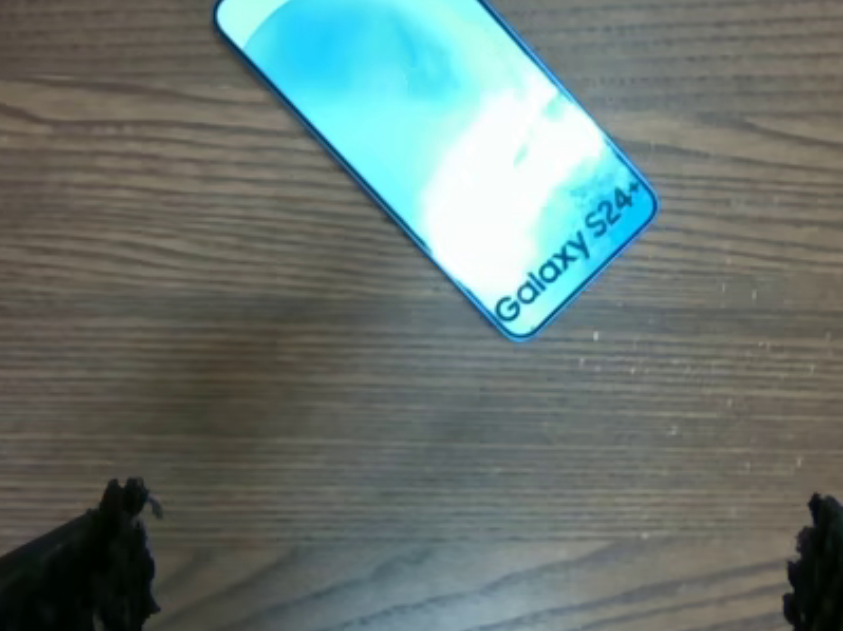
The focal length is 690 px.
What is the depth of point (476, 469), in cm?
25.6
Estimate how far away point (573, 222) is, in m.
0.247
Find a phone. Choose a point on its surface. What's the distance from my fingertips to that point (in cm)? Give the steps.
Where the fingertips would meet: pixel (474, 543), depth ≈ 9.5 cm
Phone: pixel (429, 100), depth ≈ 23.8 cm
Ahead = object depth − fingertip depth = 23.8 − 9.5 = 14.3 cm
Right of the fingertips ≈ -1.7 cm
Down from the fingertips ≈ -10.3 cm
Distance = √(ahead² + right² + down²) = √(14.3² + (-1.7)² + (-10.3)²) = 17.7 cm
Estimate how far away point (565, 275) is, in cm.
24.7
